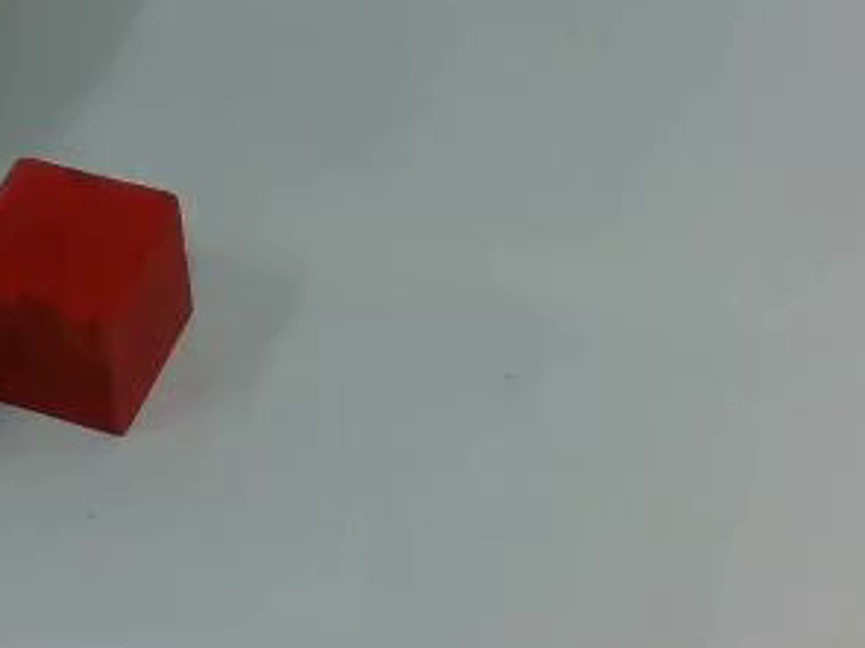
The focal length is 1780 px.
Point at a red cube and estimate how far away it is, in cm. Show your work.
Position in the image: (65, 291)
Edge pixels: (31, 409), (99, 176)
Apparent size = √((99 - 31)² + (409 - 176)²) = 243 px
Actual size ≈ 6.7 cm
Distance = focal length × actual size / apparent size = 1780 × 6.7 / 243 = 49.1 cm
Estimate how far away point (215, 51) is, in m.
0.587
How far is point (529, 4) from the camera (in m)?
0.595
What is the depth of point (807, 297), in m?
0.508
